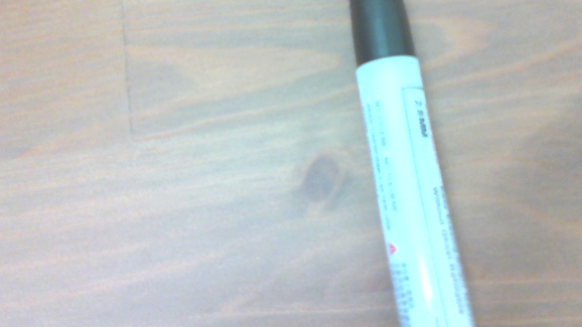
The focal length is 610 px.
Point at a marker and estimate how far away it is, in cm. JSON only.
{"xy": [435, 314], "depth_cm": 13.1}
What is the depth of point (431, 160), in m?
0.14
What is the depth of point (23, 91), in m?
0.17
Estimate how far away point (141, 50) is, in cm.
16.4
